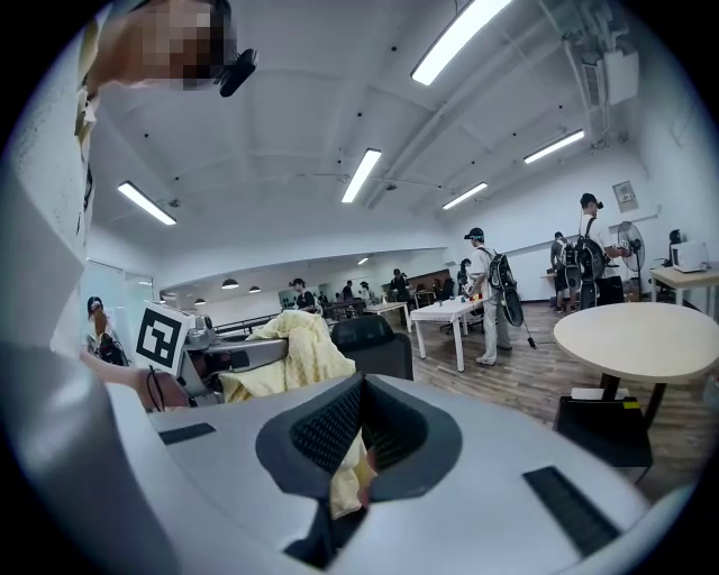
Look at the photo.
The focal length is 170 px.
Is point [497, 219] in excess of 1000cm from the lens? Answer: no
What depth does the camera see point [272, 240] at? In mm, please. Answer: I'd estimate 3904mm.
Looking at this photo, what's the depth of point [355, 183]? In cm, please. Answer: Point [355, 183] sits about 268.1cm away.
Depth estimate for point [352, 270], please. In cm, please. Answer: I'd say 598.2cm.
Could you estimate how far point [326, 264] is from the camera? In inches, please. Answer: Depth: 224.6in.
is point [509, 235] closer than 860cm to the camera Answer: yes
